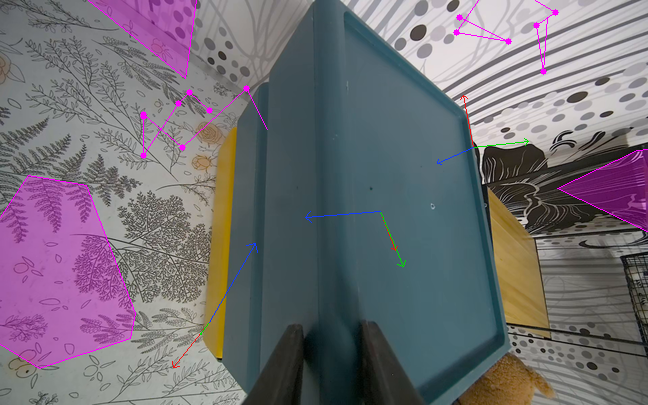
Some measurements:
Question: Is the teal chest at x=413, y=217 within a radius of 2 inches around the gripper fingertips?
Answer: no

